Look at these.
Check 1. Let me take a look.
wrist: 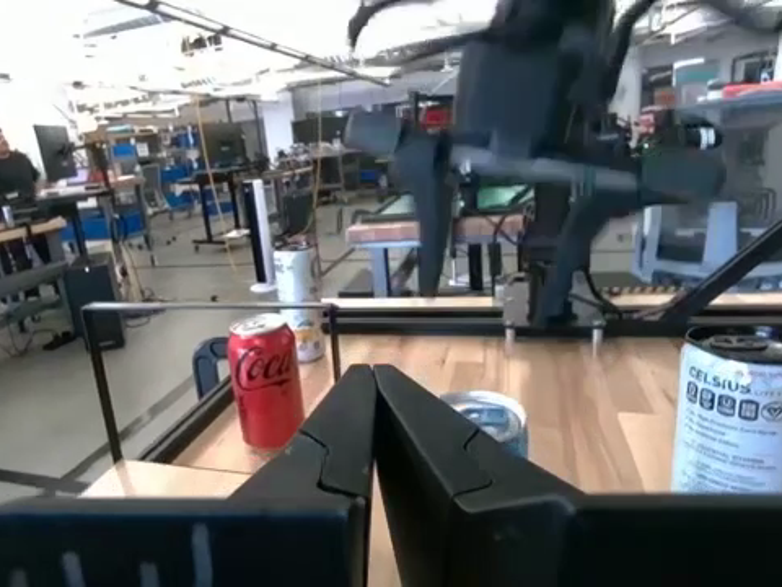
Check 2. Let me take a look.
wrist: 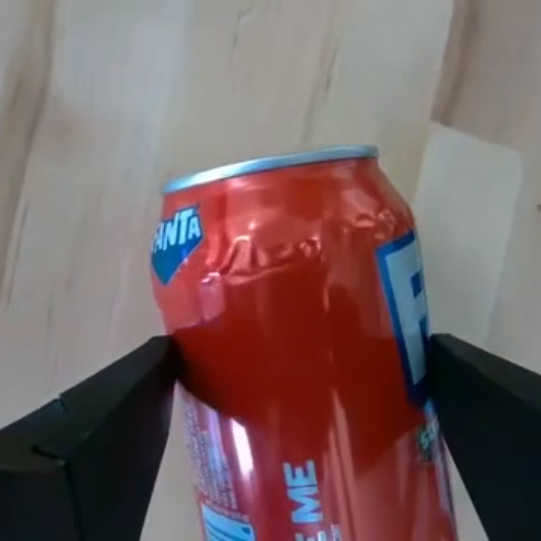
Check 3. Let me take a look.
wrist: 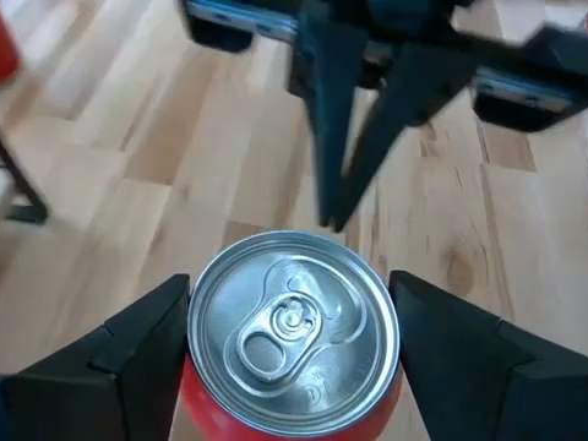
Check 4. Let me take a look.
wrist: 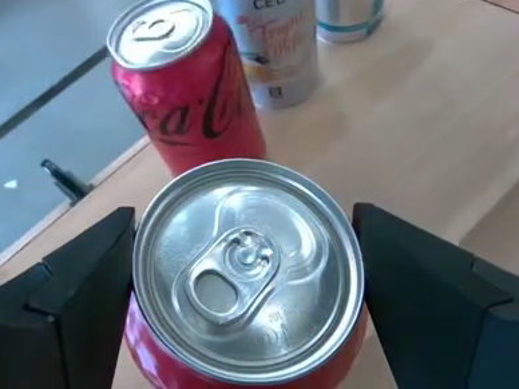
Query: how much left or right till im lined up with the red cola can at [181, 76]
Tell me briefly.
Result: It's 21 millimeters to the left.
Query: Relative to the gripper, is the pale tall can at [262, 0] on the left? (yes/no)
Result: no
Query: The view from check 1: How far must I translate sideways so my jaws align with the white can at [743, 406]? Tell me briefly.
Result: Probably 193 millimeters to the right.
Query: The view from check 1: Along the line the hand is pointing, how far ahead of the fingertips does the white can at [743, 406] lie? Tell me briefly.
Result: Looks like 126 millimeters.
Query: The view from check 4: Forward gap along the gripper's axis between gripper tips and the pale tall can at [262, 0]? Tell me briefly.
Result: 152 millimeters along the approach axis.
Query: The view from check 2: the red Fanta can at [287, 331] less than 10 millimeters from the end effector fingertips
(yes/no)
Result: no
